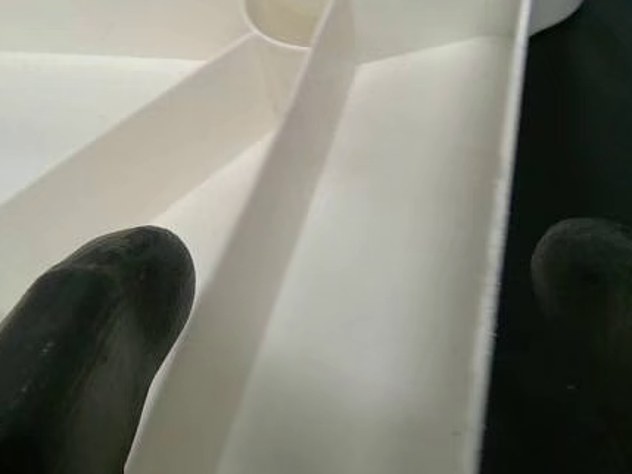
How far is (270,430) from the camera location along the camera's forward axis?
0.477 ft

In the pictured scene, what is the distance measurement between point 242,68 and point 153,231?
118 mm

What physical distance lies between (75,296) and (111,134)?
0.368 ft

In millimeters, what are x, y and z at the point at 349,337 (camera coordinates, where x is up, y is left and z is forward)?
(-26, -9, 158)

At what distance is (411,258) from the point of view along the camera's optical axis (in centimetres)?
17.1

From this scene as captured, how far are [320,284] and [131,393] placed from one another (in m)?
0.097

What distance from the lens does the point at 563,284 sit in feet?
0.280

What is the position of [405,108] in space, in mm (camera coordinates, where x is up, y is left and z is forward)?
(46, -32, 214)

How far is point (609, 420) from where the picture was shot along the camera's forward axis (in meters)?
0.079

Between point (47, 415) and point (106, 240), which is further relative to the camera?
point (106, 240)

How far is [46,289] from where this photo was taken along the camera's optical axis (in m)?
0.070

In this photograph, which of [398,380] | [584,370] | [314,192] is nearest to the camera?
[584,370]

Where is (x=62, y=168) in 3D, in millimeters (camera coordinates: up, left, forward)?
(19, 69, 164)

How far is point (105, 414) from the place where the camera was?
69mm

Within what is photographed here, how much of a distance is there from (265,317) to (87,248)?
79 millimetres

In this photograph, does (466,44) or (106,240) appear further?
(466,44)

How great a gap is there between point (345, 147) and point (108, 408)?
0.149 metres

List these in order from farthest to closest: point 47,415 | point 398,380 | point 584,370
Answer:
point 398,380, point 584,370, point 47,415

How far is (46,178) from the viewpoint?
0.528 ft

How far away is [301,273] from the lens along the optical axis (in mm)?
175

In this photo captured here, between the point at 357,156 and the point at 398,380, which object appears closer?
the point at 398,380

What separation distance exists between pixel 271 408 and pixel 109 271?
0.084m

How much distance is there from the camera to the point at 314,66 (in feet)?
0.626
